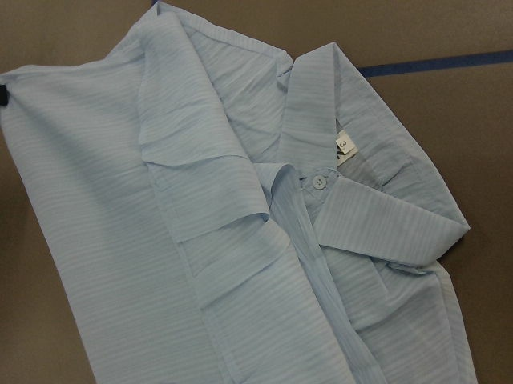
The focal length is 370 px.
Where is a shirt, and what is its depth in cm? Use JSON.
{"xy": [223, 255], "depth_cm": 31.4}
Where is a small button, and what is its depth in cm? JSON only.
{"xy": [319, 180], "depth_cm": 31.8}
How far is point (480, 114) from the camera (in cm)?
29.0
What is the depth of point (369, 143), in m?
0.314
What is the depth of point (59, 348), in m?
0.413
